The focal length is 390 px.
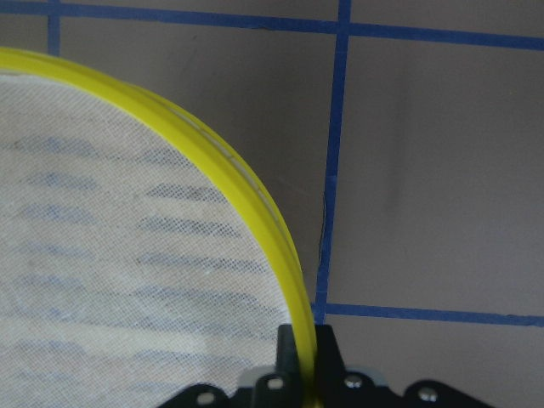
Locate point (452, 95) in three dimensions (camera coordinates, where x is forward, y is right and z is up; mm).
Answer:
(328, 147, 89)

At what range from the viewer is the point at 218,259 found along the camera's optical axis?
157 mm

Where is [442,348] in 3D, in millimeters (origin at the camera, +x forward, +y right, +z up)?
(358, 151, -134)

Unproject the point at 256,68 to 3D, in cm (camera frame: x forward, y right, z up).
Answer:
(32.4, -1.7, 11.0)

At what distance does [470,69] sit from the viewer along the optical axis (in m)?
0.325

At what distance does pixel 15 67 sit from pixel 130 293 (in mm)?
97

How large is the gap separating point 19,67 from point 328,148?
0.252 metres

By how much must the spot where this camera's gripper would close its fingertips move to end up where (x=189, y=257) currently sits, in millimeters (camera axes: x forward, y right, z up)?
(0, -46, 37)

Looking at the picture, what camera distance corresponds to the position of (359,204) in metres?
0.340

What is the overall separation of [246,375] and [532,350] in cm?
35.0

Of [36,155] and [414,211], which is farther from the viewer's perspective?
[414,211]

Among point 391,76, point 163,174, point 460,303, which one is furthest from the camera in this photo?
point 460,303

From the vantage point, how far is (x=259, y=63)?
32.3 cm

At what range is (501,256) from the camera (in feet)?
1.139

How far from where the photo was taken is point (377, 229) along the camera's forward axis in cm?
34.3

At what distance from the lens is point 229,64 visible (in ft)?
1.061

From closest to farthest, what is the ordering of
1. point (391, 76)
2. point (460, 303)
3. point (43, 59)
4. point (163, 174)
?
point (43, 59) < point (163, 174) < point (391, 76) < point (460, 303)

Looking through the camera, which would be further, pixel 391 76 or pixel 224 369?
pixel 391 76

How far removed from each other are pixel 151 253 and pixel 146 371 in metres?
0.051

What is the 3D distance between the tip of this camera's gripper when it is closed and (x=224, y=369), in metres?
0.033

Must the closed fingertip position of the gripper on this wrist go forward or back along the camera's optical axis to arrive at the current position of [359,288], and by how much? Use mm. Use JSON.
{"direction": "forward", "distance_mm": 190}

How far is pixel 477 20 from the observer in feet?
1.051

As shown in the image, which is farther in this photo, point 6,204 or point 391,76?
point 391,76

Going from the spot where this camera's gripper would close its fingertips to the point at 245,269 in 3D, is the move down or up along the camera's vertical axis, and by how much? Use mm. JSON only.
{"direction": "up", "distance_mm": 33}

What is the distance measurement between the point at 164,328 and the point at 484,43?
1.069ft

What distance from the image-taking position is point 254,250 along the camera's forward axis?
152 mm

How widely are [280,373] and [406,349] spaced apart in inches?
11.06
